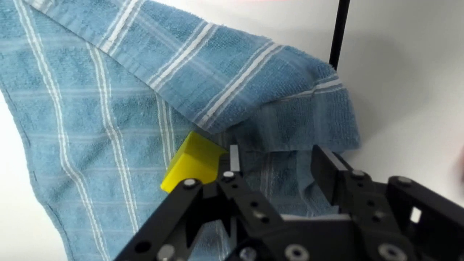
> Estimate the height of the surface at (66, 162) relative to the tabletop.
0 millimeters
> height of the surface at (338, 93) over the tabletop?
16 millimeters
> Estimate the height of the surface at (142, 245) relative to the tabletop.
192 millimeters
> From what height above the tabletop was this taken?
250 millimeters
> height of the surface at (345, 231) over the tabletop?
185 millimeters
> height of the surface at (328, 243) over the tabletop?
191 millimeters
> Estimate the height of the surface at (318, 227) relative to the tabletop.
183 millimeters
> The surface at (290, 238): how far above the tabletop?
193 millimeters
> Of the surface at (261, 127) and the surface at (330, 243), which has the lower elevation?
The surface at (261, 127)
